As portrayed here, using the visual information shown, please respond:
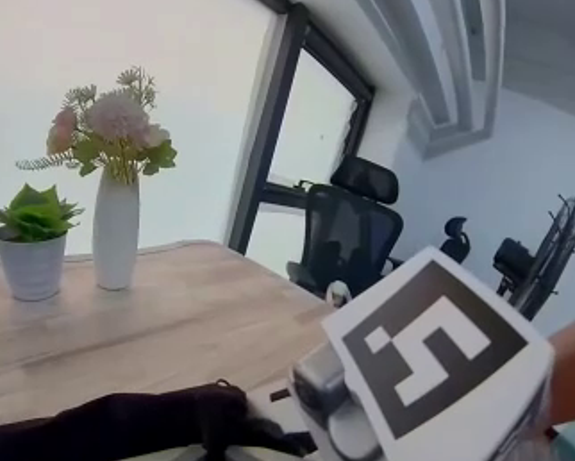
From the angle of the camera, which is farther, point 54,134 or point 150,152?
point 150,152

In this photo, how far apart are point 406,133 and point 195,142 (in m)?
1.520

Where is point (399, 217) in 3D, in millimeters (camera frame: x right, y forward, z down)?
(579, 1463, -84)

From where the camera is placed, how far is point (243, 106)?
48.95 inches

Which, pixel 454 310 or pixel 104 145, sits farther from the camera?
pixel 104 145

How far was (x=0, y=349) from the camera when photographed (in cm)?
17.1

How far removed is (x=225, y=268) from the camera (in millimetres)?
626

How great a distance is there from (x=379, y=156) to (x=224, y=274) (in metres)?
1.715

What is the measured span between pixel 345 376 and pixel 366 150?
208.9 cm

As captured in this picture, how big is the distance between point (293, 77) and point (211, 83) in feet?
1.406

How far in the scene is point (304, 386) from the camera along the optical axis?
10.6 centimetres

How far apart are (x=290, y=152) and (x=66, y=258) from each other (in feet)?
4.286

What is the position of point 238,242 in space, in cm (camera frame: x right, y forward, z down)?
(-24.1, 135.2, 5.3)

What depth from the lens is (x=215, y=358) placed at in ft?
1.007

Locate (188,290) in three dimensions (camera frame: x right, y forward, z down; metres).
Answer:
(-0.179, 0.460, 0.105)

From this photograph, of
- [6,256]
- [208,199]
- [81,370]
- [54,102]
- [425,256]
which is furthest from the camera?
[208,199]

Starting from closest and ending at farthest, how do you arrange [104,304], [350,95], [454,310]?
[454,310], [104,304], [350,95]

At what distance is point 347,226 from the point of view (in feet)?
4.549

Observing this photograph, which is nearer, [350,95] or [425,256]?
[425,256]

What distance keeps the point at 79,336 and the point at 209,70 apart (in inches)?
43.98

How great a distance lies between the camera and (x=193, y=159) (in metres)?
1.111

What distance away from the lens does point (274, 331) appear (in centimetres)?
42.6

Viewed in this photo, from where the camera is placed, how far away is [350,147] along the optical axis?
2017 mm
